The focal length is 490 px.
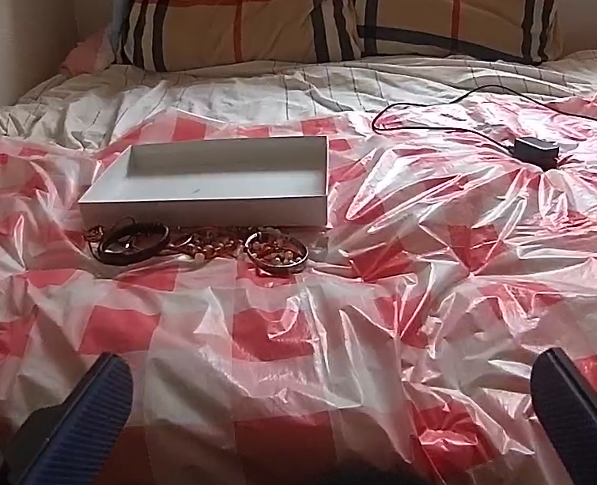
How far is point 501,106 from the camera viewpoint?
0.814 m

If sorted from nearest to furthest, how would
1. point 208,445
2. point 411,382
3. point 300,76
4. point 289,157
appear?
1. point 208,445
2. point 411,382
3. point 289,157
4. point 300,76

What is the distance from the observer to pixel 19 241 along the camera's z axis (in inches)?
19.58

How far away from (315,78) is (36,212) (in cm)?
71.9

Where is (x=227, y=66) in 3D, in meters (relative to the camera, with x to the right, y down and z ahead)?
(-0.184, -0.442, 1.170)

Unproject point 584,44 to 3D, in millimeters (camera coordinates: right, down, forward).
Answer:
(860, -595, 1199)

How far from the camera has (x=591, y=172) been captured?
0.581 metres

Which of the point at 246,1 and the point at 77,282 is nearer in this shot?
the point at 77,282

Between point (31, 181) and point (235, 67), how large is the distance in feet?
2.281

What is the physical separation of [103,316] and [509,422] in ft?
0.954

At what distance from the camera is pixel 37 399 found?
28.9 centimetres

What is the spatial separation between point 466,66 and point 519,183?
59.8 cm

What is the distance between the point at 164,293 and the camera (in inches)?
15.31

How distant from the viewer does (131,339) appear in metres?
0.319

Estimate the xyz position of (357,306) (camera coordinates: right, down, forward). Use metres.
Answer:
(0.043, 0.047, 0.352)

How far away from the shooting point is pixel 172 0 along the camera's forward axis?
112.6 centimetres

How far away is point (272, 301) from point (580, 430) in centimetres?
30.6

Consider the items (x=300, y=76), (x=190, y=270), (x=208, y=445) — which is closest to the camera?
(x=208, y=445)

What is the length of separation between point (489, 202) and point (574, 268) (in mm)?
155

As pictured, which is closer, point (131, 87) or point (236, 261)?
point (236, 261)

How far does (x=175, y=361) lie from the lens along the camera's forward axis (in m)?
0.304

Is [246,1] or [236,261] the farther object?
[246,1]

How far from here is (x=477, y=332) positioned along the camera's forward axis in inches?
13.24
